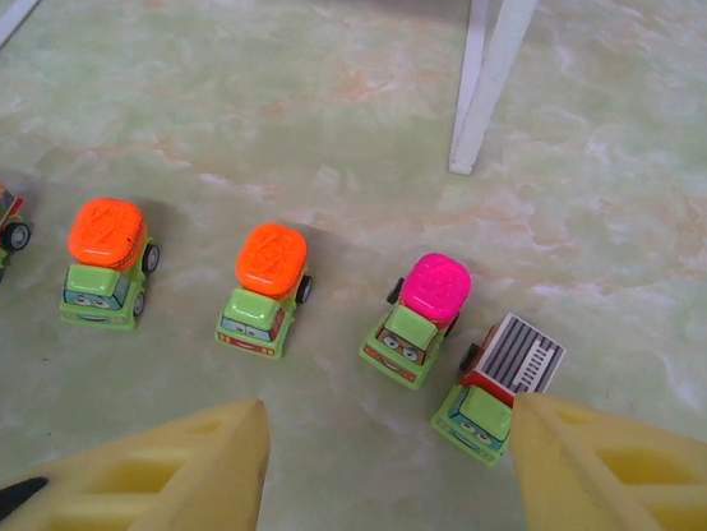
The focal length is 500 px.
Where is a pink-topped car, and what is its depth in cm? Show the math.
Location: (401, 346)
Edge pixels: (387, 373), (449, 258)
Size in pixels = sqrt((449 - 387)**2 + (373 - 258)**2) = 131 px
True size ~ 5.5 cm
Distance = focal length * true size / size in pixels = 500 * 5.5 / 131 = 21.0 cm
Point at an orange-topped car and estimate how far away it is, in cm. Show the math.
Location: (257, 317)
Edge pixels: (248, 350), (289, 229)
Size in pixels = sqrt((289 - 248)**2 + (350 - 229)**2) = 128 px
True size ~ 5.3 cm
Distance = focal length * true size / size in pixels = 500 * 5.3 / 128 = 20.7 cm
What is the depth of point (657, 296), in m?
0.246
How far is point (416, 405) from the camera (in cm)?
21.1
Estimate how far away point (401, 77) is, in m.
0.306
